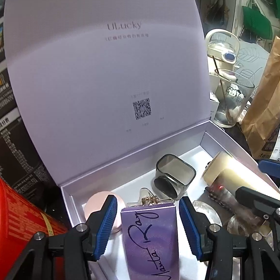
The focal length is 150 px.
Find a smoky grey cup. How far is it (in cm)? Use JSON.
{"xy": [175, 175], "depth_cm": 16.3}
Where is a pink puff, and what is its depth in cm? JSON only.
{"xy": [98, 202], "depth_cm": 16.2}
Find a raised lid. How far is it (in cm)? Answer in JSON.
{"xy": [103, 80], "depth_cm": 11.4}
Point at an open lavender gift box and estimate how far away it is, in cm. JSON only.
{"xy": [210, 141], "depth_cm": 22.1}
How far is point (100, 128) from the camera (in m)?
0.134
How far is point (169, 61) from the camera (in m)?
0.133
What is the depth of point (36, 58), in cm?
7.5
